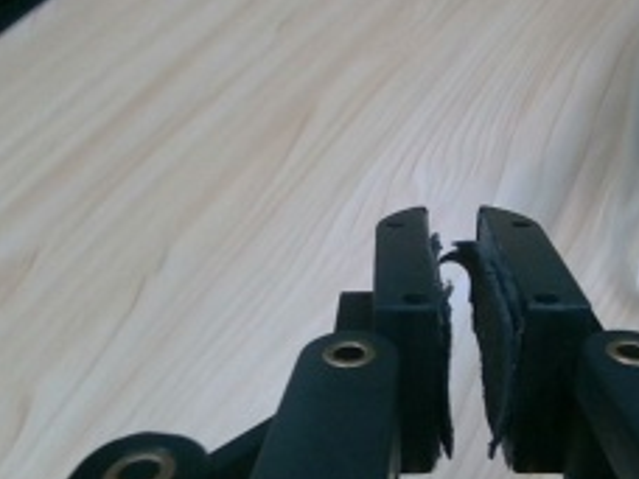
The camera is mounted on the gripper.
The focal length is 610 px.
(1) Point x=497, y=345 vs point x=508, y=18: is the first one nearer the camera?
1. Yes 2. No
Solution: 1. Yes
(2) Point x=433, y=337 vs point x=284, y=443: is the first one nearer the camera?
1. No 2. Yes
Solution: 1. No
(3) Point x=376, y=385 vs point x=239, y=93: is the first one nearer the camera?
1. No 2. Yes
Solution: 2. Yes
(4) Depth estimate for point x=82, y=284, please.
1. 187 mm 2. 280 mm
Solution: 2. 280 mm
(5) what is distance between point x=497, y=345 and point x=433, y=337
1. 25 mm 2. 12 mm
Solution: 2. 12 mm
